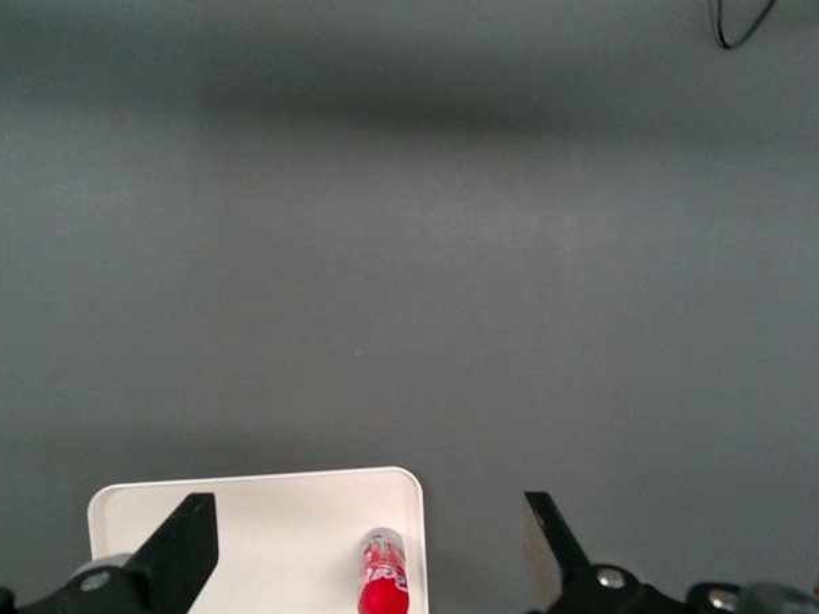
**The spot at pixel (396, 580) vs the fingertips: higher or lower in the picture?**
lower

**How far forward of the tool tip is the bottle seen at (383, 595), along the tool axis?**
28.9 cm

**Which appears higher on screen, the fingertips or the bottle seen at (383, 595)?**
the fingertips

